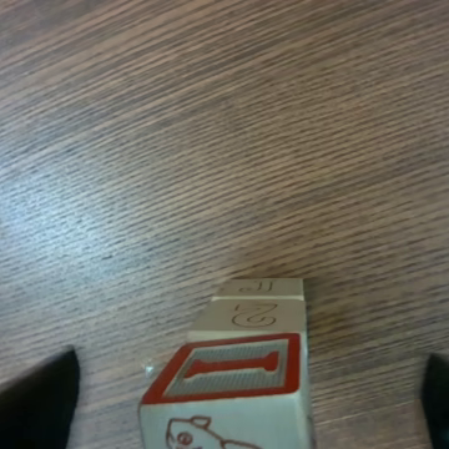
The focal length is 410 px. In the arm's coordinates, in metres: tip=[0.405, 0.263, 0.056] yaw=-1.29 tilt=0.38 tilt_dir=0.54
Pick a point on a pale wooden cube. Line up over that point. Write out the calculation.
Pale wooden cube: at (238, 288)
Going straight down, the gripper lands at: (249, 372)
Gap right in the picture: about -0.010 m
Gap up in the picture: about 0.009 m
Picture right, in the arm's axes = (cos(yaw), sin(yaw)) = (cos(-1.29), sin(-1.29)) = (0.277, -0.961)
Picture up, in the arm's axes = (-sin(yaw), cos(yaw)) = (0.961, 0.277)
Move = gap right * picture right + gap up * picture up = -0.010 * (0.277, -0.961) + 0.009 * (0.961, 0.277) = (0.006, 0.012) m
Goal = tip + move = (0.405, 0.263) + (0.006, 0.012) = (0.411, 0.275) m
Length of the move = sqrt(0.006^2 + 0.012^2) = 0.013 m
Already lined up (within 0.02 m)? 0.013 < 0.02, so yes
